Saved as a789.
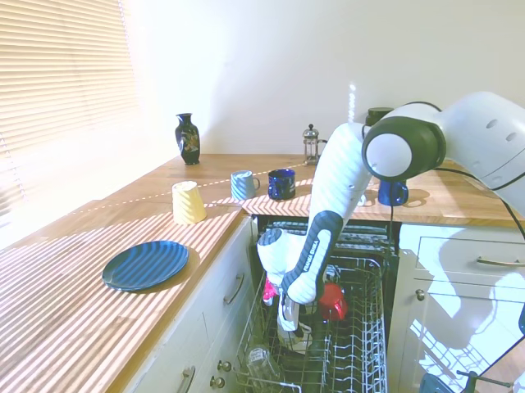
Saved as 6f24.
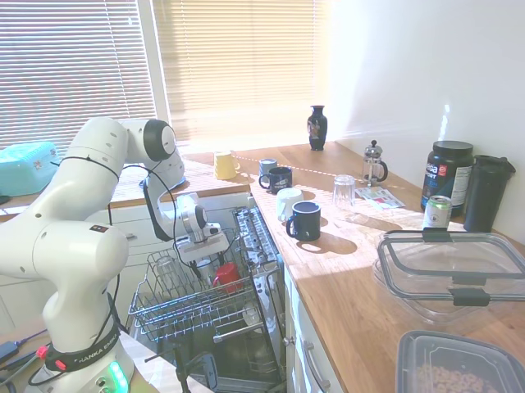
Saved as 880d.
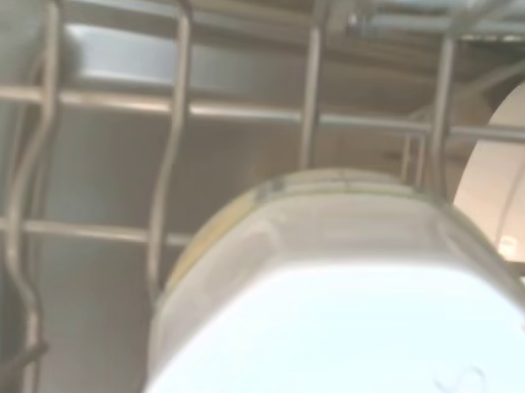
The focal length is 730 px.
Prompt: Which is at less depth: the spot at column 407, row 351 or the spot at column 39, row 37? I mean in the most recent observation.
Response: Should be the spot at column 407, row 351.

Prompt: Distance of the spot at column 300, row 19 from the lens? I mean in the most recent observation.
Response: Roughly 382 millimeters from the viewpoint.

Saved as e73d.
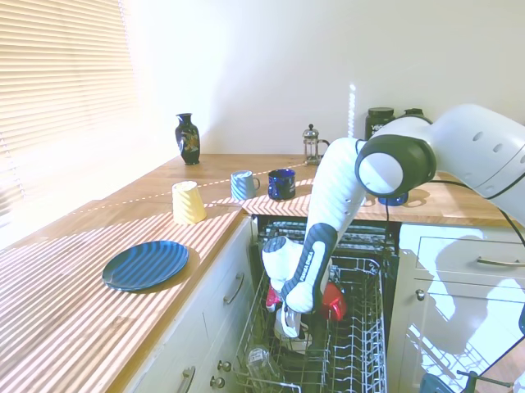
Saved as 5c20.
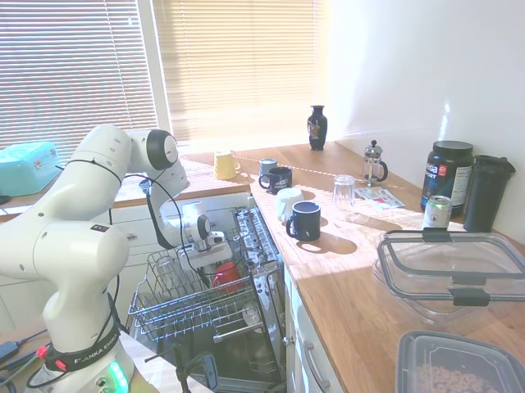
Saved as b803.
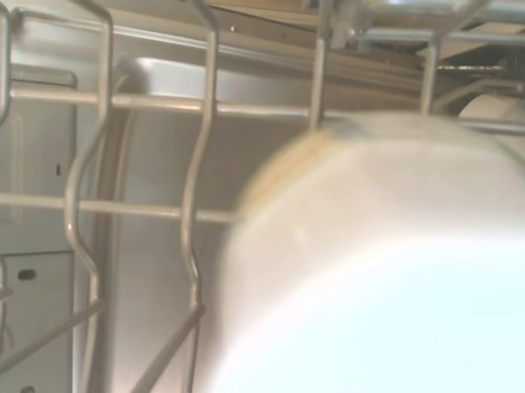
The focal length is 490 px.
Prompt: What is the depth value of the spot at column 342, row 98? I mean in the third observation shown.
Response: It's about 396 millimeters away.

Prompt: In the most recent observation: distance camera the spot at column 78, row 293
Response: It's roughly 305 millimeters from the lens.

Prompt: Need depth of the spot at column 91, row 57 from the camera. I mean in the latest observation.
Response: Its depth is about 294 millimeters.

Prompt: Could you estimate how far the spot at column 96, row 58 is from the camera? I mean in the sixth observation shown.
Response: Somewhere near 295 millimeters.

